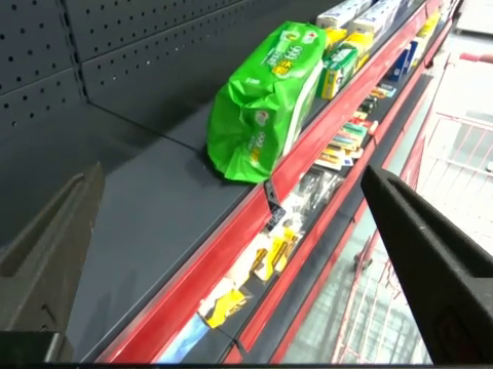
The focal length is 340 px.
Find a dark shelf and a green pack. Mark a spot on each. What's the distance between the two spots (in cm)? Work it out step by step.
Dark shelf: pixel (148, 195), depth ≈ 36.0 cm
Green pack: pixel (267, 97), depth ≈ 29.8 cm
Offset across the image ≈ 14.3 cm
Depth offset = 36.0 − 29.8 = 6.2 cm
Total distance = √(offset across the image² + depth offset²) = √(14.3² + 6.2²) = 15.6 cm
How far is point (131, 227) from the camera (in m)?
0.328
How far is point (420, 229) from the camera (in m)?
0.099
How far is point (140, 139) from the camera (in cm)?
43.5
